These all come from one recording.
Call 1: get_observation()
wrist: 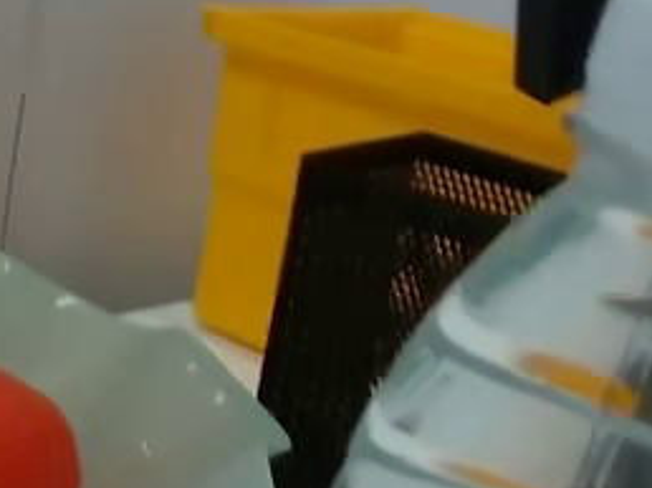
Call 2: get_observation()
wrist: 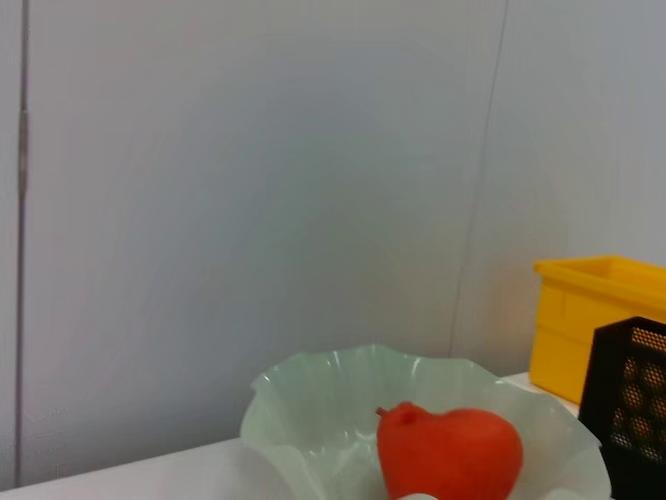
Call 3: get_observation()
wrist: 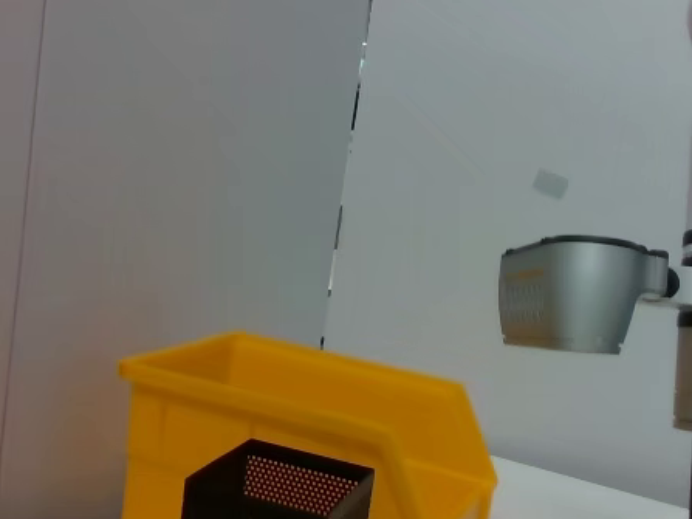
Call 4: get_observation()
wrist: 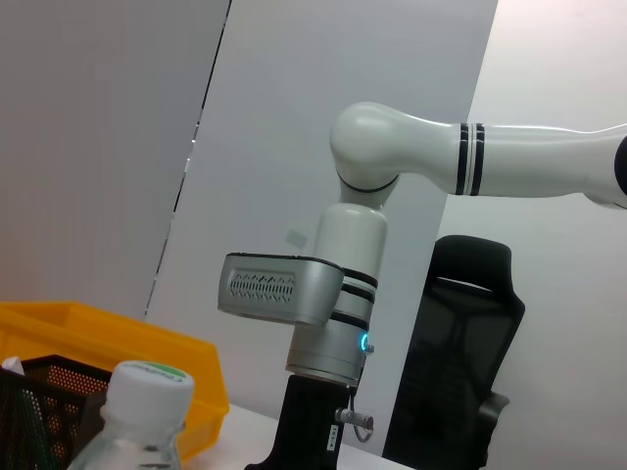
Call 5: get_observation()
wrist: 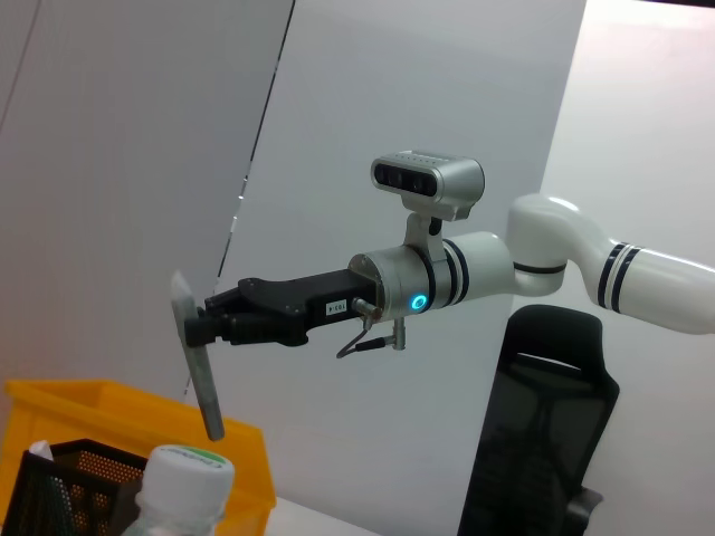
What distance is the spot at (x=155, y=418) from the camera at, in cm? 68 centimetres
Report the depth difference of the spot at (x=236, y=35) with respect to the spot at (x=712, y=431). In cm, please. -156 centimetres
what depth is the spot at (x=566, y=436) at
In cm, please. 227 centimetres
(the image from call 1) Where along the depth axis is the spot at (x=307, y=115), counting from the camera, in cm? 53 centimetres
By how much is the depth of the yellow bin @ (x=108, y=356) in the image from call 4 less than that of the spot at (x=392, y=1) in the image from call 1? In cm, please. 21 centimetres
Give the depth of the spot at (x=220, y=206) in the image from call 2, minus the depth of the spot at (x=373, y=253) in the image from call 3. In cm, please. -47 centimetres
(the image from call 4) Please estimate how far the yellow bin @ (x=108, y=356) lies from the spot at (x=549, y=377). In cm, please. 235 centimetres
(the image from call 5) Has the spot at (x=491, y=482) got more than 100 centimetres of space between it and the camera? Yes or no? yes
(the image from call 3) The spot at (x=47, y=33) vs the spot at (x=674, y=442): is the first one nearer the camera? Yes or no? yes
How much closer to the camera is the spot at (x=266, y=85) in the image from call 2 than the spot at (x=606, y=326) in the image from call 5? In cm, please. 209 centimetres
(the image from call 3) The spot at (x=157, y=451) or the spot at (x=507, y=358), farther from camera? the spot at (x=507, y=358)
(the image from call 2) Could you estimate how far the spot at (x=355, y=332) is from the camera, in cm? 56 centimetres
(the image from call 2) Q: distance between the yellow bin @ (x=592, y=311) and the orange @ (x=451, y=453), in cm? 27 centimetres
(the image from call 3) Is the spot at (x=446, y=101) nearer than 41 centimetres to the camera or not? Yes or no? no
